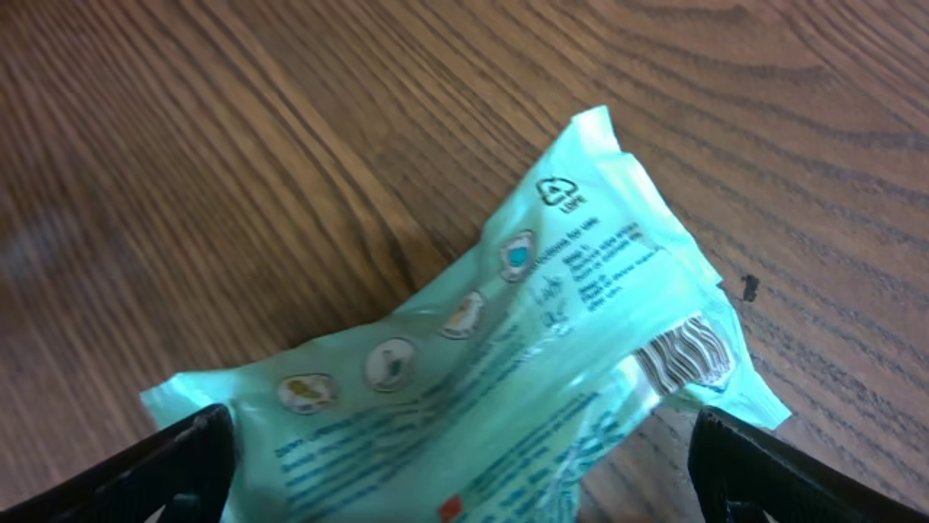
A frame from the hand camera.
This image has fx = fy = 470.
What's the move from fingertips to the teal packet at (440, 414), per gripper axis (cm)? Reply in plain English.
0.4 cm to the left, 0.2 cm up and 0.3 cm forward, gripper frame.
